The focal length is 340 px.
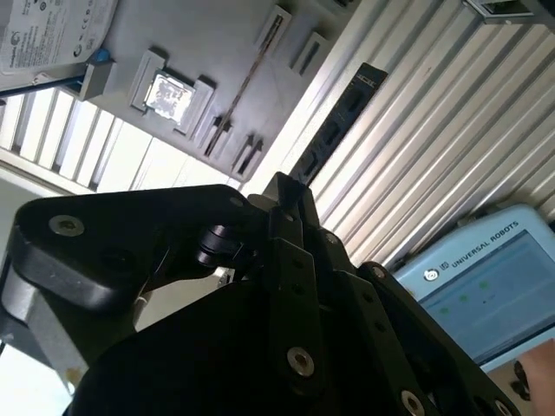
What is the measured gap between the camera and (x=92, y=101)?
0.32 m

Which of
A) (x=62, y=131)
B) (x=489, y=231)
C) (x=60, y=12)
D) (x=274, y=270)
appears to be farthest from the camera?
(x=489, y=231)

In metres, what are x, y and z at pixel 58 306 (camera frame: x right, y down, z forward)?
(-0.042, 0.019, 0.066)

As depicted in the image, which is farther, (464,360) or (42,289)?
(464,360)

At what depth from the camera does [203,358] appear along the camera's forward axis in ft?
0.21

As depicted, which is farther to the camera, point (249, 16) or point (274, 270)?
point (249, 16)

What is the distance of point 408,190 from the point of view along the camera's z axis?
0.37 meters

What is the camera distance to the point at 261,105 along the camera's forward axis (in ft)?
1.05

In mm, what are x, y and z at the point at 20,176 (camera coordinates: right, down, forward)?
(-272, -33, 360)

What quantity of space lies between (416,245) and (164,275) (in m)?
0.37

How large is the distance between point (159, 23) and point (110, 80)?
68 millimetres

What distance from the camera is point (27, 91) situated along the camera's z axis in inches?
8.90

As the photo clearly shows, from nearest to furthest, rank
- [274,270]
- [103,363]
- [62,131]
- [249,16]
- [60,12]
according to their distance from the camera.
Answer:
[103,363] < [274,270] < [60,12] < [249,16] < [62,131]

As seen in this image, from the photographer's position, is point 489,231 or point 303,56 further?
point 489,231

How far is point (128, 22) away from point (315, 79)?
16.7cm

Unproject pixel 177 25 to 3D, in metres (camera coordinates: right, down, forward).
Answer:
(-0.084, -0.154, 0.287)

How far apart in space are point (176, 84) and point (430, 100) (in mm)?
237

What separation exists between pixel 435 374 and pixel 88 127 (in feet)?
1.18

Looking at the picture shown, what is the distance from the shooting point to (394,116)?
0.34 m

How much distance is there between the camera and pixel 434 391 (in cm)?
8.4

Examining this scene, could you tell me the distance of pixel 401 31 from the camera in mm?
299

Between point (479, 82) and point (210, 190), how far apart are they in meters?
0.32

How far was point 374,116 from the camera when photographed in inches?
13.18
